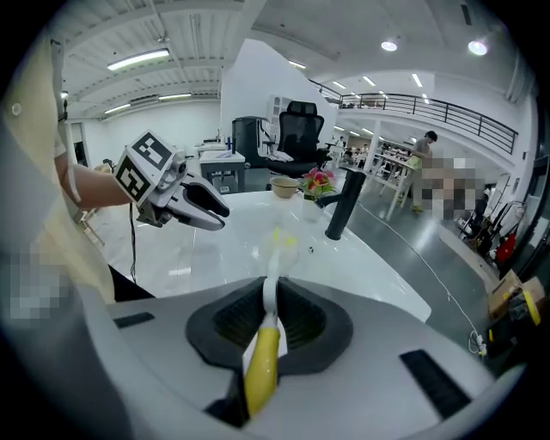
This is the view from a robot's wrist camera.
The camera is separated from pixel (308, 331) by 2.4 inches.
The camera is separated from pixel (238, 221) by 14.5 inches.
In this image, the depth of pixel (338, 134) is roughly 177.6 inches.
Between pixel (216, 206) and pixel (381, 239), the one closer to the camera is pixel (216, 206).
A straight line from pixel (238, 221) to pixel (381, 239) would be 62.0 inches long.
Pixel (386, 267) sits 9.3 inches from the camera.
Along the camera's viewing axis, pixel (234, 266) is 9.8 inches out.
